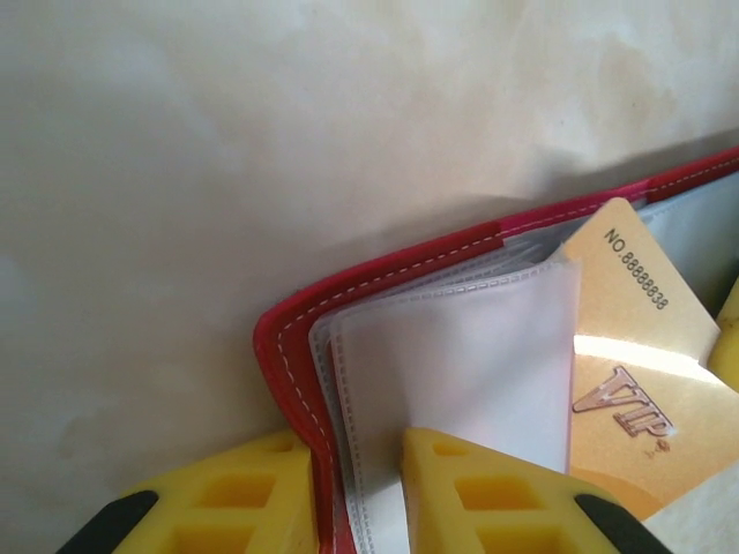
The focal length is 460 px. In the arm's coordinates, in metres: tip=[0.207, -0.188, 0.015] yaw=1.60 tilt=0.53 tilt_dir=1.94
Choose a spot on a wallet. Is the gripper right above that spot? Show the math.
Wallet: at (413, 337)
Spot straight below the gripper: (365, 446)
Gap right in the picture ≈ 0.009 m
Gap up in the picture ≈ 0.024 m
Picture right, in the arm's axes = (cos(yaw), sin(yaw)) = (cos(1.60), sin(1.60)) = (-0.029, 1.000)
Picture up, in the arm's axes = (-sin(yaw), cos(yaw)) = (-1.000, -0.029)
Move = gap right · picture right + gap up · picture up = 0.009 · (-0.029, 1.000) + 0.024 · (-1.000, -0.029) = (-0.024, 0.008) m
Target = tip + move = (0.207, -0.188) + (-0.024, 0.008) = (0.183, -0.180) m
Distance to move = √((-0.024)² + 0.008²) = 0.025 m
Lined up (within 0.02 m)? 0.025 ≥ 0.02, so no
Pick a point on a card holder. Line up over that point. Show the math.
Card holder: at (283, 328)
Spot straight below the gripper: (365, 446)
Gap right in the picture ≈ -0.015 m
Gap up in the picture ≈ 0.028 m
Picture right, in the arm's axes = (cos(yaw), sin(yaw)) = (cos(1.60), sin(1.60)) = (-0.029, 1.000)
Picture up, in the arm's axes = (-sin(yaw), cos(yaw)) = (-1.000, -0.029)
Move = gap right · picture right + gap up · picture up = -0.015 · (-0.029, 1.000) + 0.028 · (-1.000, -0.029) = (-0.028, -0.016) m
Target = tip + move = (0.207, -0.188) + (-0.028, -0.016) = (0.179, -0.204) m
Distance to move = √((-0.028)² + (-0.016)²) = 0.032 m
Lined up before moving (within 0.02 m)? 0.032 ≥ 0.02, so no
